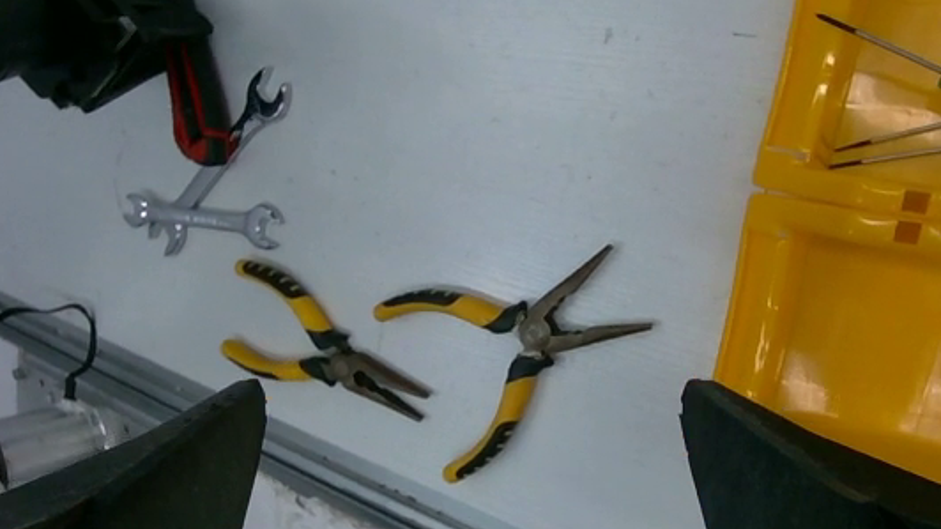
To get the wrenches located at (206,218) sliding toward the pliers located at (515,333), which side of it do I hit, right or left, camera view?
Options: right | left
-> left
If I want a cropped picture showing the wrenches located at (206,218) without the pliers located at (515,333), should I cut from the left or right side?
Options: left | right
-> right
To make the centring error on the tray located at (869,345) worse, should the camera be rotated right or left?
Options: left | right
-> left
